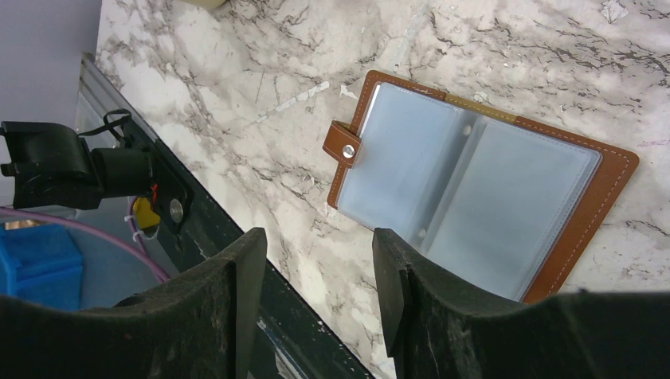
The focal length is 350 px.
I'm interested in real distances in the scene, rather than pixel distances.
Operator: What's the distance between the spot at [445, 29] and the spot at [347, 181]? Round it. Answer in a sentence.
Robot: They're about 11 cm apart.
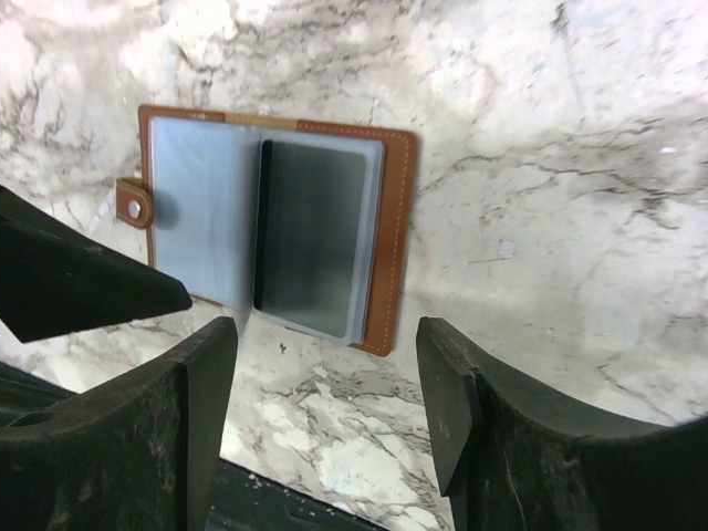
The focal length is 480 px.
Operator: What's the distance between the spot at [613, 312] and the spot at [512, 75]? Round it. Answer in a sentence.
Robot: They're about 10 cm apart.
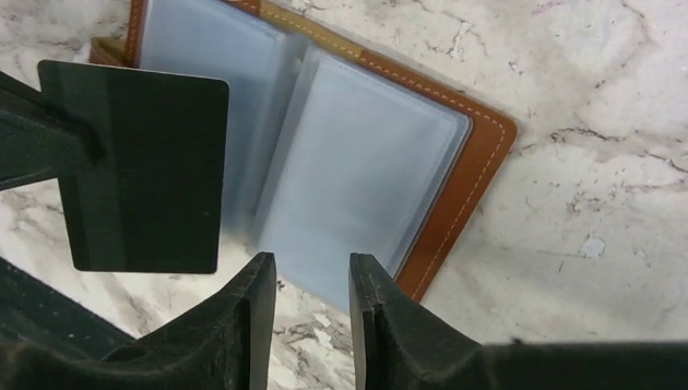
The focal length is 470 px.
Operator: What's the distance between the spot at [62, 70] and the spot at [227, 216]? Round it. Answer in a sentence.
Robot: They're about 9 cm apart.
